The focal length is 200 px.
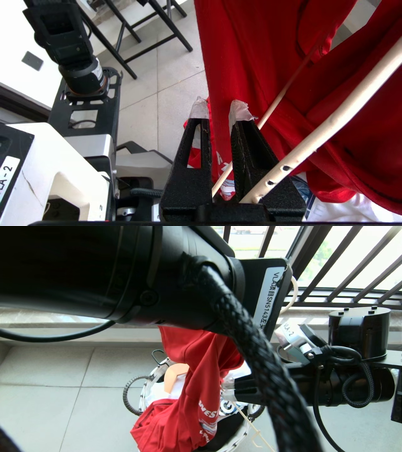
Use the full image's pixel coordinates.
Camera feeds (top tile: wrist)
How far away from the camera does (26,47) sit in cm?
119.8

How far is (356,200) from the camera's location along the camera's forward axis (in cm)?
26.4

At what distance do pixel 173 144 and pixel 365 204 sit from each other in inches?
29.27

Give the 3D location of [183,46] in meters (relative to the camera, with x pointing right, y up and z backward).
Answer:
(-0.112, 0.405, -1.244)

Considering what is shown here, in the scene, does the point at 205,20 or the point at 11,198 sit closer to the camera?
the point at 205,20

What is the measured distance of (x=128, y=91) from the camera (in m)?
1.32

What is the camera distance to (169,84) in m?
1.14

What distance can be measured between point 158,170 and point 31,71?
113.2 centimetres

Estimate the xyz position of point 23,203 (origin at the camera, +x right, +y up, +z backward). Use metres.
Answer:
(-0.154, -0.078, -0.175)

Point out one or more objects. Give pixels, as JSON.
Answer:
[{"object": "off-white wire hanger", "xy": [329, 125]}]

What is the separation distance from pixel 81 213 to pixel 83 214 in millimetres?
14

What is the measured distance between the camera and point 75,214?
0.36 m

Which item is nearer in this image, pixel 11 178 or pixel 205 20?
pixel 205 20

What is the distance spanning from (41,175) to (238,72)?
0.21 meters

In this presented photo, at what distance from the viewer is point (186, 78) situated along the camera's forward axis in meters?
1.09

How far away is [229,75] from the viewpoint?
13.0cm

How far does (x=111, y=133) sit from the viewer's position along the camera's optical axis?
1.523 ft

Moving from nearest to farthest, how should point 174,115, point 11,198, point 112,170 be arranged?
point 11,198, point 112,170, point 174,115
